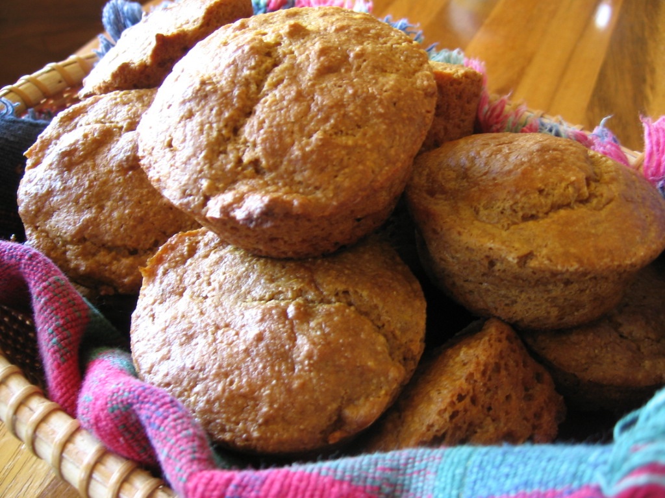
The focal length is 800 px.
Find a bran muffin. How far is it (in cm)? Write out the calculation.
Pixel: (292, 128)
Edges: (148, 176), (434, 80)
Apparent size = sqrt((434 - 148)**2 + (176 - 80)**2) = 302 px
Actual size ~ 7.5 cm
Distance = focal length * actual size / apparent size = 800 * 7.5 / 302 = 19.9 cm
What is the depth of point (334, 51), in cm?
20.5
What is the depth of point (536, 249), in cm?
19.8
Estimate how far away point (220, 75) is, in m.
0.208
